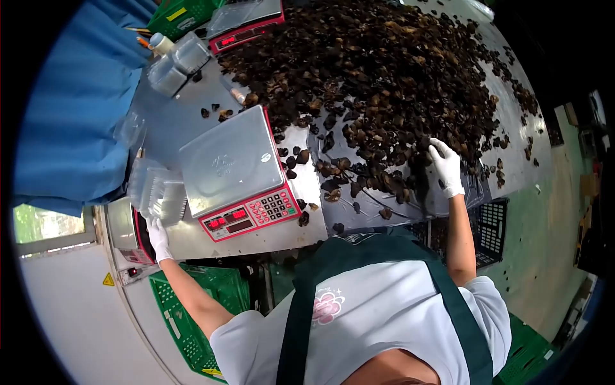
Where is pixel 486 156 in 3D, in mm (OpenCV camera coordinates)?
(588, -139, 470)

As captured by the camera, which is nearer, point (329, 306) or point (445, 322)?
point (445, 322)

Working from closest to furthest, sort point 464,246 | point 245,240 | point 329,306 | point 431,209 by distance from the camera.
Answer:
point 329,306 → point 464,246 → point 431,209 → point 245,240

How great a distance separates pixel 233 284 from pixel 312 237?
407 millimetres

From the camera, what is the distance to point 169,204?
49.4cm

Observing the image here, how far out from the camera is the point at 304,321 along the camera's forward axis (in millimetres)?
213

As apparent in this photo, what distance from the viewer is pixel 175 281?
0.35 meters

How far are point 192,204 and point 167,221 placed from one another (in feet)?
0.48

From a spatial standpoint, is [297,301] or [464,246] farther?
[464,246]

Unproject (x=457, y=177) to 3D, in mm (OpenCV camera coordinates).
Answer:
(324, -45, 359)

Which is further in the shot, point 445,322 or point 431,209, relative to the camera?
point 431,209

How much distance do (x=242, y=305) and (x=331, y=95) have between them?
2.743 ft

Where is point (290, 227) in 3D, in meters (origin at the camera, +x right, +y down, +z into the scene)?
(-0.067, 0.084, 0.551)

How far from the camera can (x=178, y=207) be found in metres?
0.54

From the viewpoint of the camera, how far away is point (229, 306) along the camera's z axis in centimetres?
59.6

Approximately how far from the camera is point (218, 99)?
566mm

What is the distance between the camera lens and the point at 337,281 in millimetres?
251

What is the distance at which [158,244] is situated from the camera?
0.41 m

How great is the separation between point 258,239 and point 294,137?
12.48 inches

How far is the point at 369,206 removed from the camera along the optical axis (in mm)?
528

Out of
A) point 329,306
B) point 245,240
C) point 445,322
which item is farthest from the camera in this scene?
point 245,240

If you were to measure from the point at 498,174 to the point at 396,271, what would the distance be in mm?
604

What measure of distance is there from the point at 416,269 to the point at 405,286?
0.108 ft
